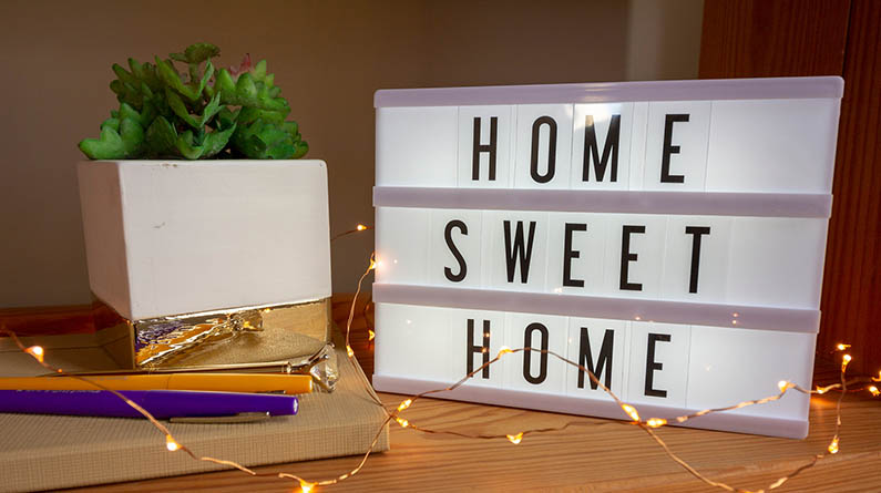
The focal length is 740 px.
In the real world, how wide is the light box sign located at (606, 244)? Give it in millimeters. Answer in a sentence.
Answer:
The span of the light box sign located at (606, 244) from edge to edge is 199mm.
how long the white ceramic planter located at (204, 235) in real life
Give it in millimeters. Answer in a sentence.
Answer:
The physical length of the white ceramic planter located at (204, 235) comes to roughly 111mm.
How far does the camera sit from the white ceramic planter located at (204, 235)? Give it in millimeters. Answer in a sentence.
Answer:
The range from the camera to the white ceramic planter located at (204, 235) is 334mm.
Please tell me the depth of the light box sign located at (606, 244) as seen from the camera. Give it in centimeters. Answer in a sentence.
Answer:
The light box sign located at (606, 244) sits 33.3cm from the camera.
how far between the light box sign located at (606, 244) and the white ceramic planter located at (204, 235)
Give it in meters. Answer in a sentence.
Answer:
The straight-line distance between the light box sign located at (606, 244) and the white ceramic planter located at (204, 235) is 0.181m.
